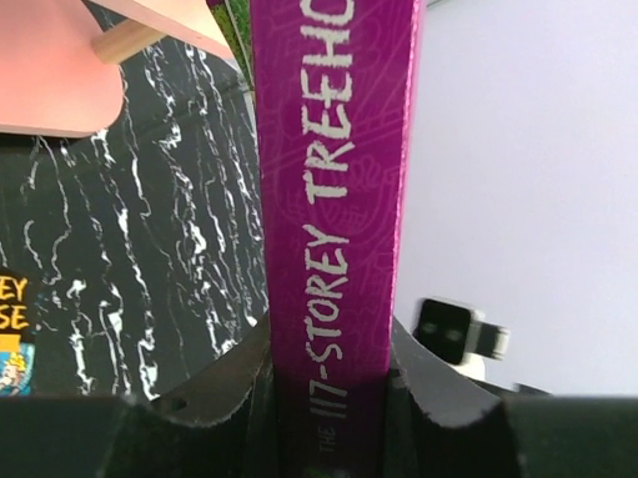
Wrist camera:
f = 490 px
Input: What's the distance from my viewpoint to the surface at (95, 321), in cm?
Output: 42.9 centimeters.
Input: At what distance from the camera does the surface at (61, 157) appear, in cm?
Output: Approximately 45.7 centimeters.
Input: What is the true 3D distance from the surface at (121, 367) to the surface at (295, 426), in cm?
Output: 38.6 centimeters or so.
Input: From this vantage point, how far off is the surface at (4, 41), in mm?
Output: It's 406 millimeters away.
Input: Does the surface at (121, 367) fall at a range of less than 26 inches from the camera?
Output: yes
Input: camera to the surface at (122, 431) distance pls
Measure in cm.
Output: Around 3.2 centimeters.
